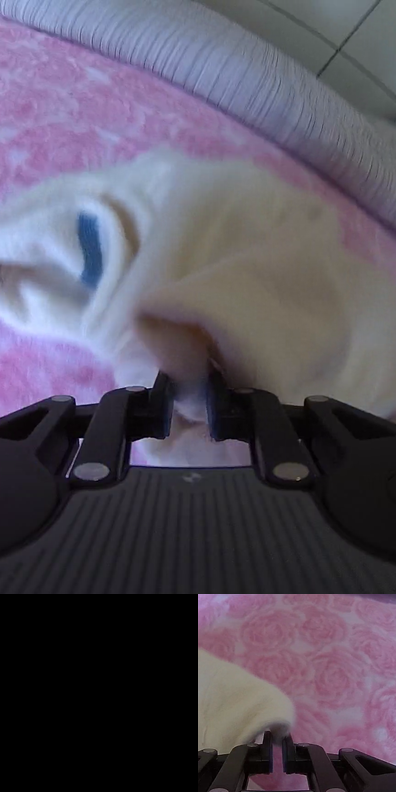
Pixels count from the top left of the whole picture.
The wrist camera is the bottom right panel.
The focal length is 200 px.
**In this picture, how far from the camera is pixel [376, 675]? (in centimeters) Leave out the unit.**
32.2

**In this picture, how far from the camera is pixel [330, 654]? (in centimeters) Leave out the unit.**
34.9

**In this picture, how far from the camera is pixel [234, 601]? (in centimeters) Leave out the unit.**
46.7

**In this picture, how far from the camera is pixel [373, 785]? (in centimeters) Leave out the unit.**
6.2

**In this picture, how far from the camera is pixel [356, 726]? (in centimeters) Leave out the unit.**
26.3

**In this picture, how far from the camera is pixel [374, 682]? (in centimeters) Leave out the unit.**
31.2

